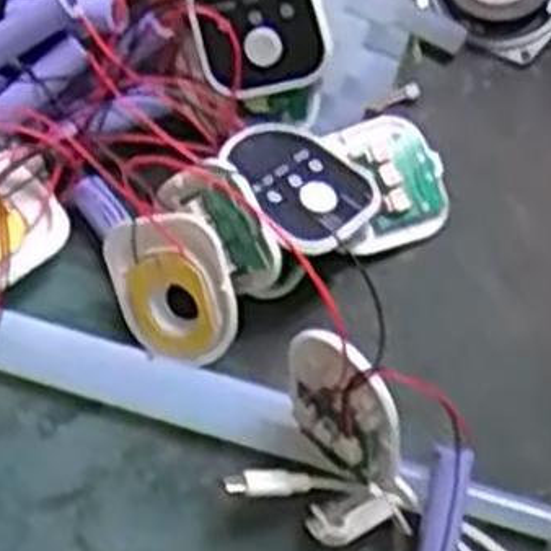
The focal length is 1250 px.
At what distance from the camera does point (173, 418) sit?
46.4cm

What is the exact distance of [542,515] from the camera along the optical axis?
42.9 cm

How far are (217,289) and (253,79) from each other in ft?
0.282

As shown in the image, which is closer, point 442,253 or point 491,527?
point 491,527

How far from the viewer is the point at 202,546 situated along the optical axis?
443 millimetres

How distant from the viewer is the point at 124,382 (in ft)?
1.534

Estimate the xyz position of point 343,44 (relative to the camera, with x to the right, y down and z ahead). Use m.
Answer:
(0.027, -0.093, 0.509)

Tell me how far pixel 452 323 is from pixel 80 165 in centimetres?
15.7

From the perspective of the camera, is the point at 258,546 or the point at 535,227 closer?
the point at 258,546

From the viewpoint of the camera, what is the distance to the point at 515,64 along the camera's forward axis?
516 millimetres

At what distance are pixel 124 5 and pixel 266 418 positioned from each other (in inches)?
6.56

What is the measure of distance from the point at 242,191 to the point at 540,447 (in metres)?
0.143

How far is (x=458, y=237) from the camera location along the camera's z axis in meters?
0.489

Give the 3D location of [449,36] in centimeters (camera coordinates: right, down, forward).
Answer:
(7.2, -9.8, 51.7)

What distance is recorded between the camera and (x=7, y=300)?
0.483m

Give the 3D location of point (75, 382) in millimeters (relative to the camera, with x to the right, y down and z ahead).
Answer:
(-76, 41, 470)

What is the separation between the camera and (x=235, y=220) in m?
0.450

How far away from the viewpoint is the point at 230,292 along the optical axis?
448 mm

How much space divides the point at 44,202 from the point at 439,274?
0.512ft

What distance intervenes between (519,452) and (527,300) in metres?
0.059
